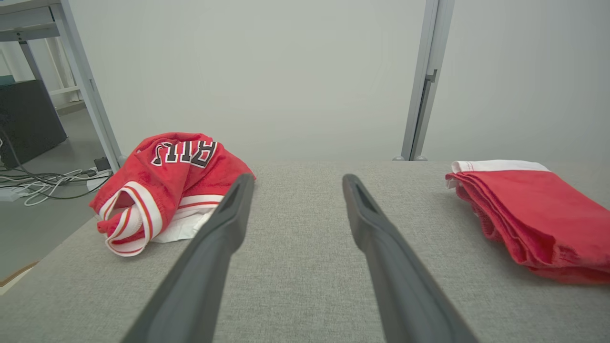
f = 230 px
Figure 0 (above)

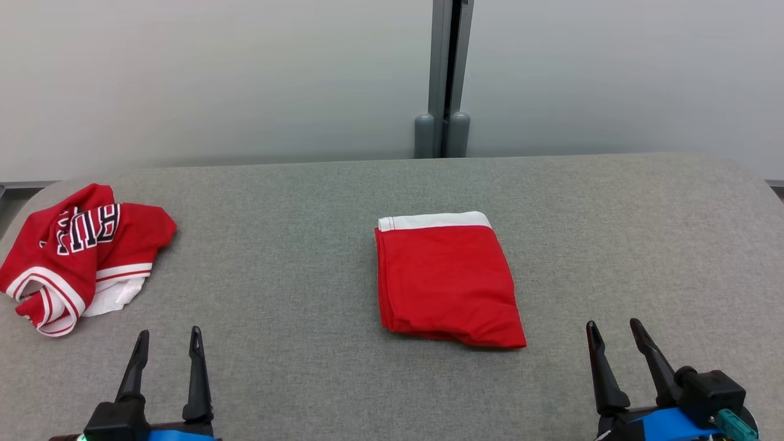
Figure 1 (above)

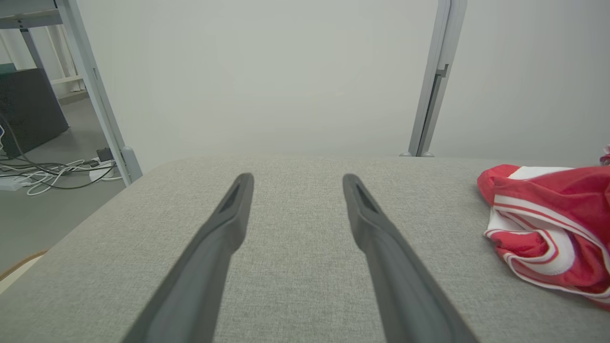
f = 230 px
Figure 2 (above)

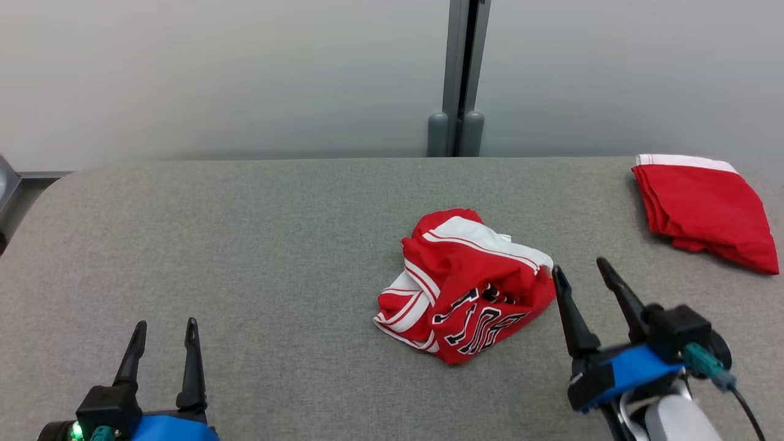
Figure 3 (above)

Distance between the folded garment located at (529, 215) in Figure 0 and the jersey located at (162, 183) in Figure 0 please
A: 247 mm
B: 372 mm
B
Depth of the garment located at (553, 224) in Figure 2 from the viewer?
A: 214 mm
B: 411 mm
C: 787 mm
A
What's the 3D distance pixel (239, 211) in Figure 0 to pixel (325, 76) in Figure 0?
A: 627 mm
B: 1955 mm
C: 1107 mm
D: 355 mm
A
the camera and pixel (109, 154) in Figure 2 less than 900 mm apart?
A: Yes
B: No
B
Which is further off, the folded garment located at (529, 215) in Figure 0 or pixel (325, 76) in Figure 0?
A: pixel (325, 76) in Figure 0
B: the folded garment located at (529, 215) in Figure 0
A
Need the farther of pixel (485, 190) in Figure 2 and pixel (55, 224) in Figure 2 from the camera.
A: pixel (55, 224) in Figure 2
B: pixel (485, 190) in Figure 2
A
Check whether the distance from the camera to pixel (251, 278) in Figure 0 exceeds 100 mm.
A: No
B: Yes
B
